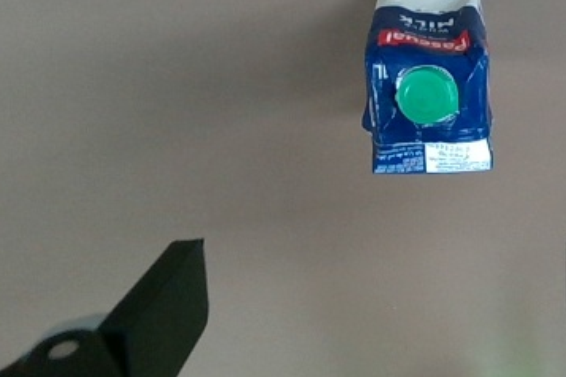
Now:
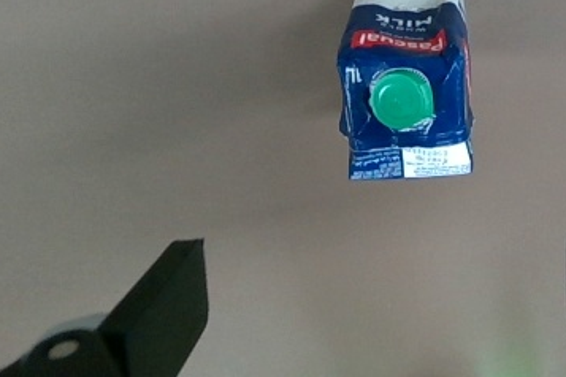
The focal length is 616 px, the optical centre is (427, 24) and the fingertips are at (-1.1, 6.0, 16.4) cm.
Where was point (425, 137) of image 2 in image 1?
[448, 132]
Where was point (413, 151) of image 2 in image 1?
[435, 146]
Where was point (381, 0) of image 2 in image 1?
[403, 2]
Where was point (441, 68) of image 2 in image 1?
[465, 67]
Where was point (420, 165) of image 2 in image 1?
[443, 160]
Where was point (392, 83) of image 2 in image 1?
[418, 79]
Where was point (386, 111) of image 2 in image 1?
[411, 107]
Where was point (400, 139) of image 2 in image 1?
[424, 134]
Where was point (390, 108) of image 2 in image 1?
[416, 104]
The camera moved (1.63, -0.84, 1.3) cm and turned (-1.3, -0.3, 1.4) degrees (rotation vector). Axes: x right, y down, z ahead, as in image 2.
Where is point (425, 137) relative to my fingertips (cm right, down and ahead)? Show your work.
In image 1: (448, 132)
Lens distortion: small
With the camera's turn undone = (448, 132) rotated by (1.3, 0.3, -1.4) degrees = (454, 117)
Shift in x = 454 - 425 = 29 px
Pixels from centre = 454 - 427 = 27 px
Depth = (focal length · move right - pixels from centre · move ahead) / shift = (616 · 1.63 - 27 · 1.3) / 29 = (1004.08 - 35.1) / 29 = 968.98 / 29 = 33.4 cm
Right of the camera = (x - centre x) · depth / focal length = (425 - 427) · 33.4 / 616 = -0.1 cm
Down from the camera = (y - centre y) · depth / focal length = (137 - 24) · 33.4 / 616 = 6.1 cm
From the fingertips = (right, down, depth) - fingertips = (-0.1, 6.1, 33.4) - (-1.1, 6.0, 16.4) = (1.0, 0.1, 17.0) cm
If I closed now, would that point be between the fingertips? no
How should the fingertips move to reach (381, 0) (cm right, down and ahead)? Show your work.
In image 1: (403, 2)
Lens distortion: small
With the camera's turn undone = (403, 2) rotated by (1.3, 0.3, -1.4) degrees = (406, -11)
Shift in x = 406 - 381 = 25 px
Pixels from centre = 406 - 427 = -21 px
Depth = (focal length · move right - pixels from centre · move ahead) / shift = (616 · 1.63 - (-21) · 1.3) / 25 = (1004.08 - (-27.3)) / 25 = 1031.38 / 25 = 41.3 cm
Right of the camera = (x - centre x) · depth / focal length = (381 - 427) · 41.3 / 616 = -3.1 cm
Down from the camera = (y - centre y) · depth / focal length = (0 - 24) · 41.3 / 616 = -1.6 cm
From the fingertips = (right, down, depth) - fingertips = (-3.1, -1.6, 41.3) - (-1.1, 6.0, 16.4) = (-2.0, -7.6, 24.9) cm
If I closed now, would that point be between the fingertips? no
